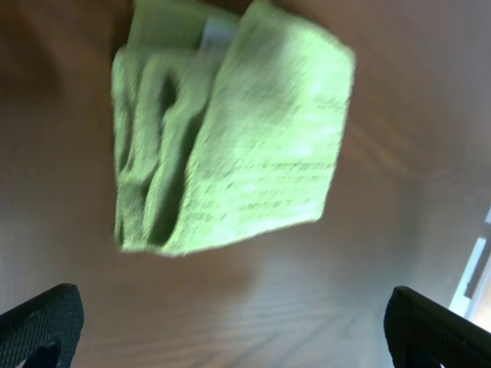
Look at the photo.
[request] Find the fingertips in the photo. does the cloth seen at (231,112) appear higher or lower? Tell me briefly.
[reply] In the photo, the cloth seen at (231,112) appears higher than the fingertips.
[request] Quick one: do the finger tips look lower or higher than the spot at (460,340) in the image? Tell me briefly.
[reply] The finger tips are higher in the image.
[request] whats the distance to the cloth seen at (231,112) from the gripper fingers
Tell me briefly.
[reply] 8.2 centimetres, roughly.
